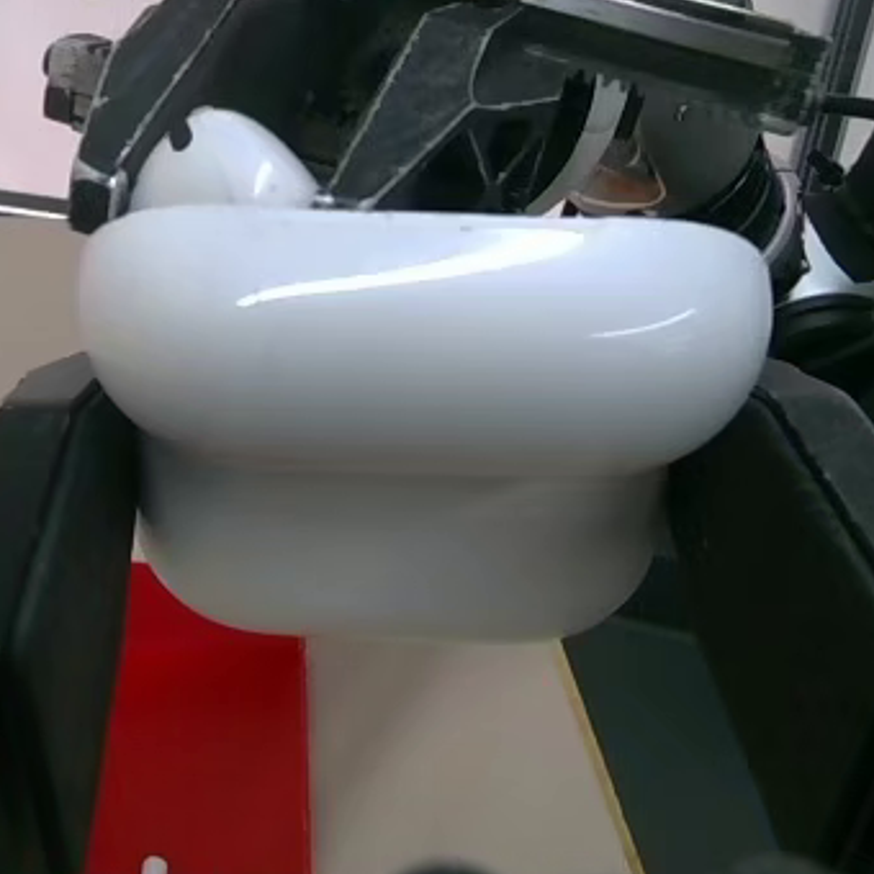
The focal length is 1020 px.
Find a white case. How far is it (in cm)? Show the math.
Location: (428, 404)
Edges: (127, 415), (713, 435)
Apparent size = √((713 - 127)² + (435 - 415)²) = 586 px
Actual size ≈ 4.5 cm
Distance from the camera = focal length · actual size / apparent size = 1020 · 4.5 / 586 = 7.8 cm
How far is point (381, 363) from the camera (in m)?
0.074
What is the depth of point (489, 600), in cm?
9.4
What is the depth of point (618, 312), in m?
0.073
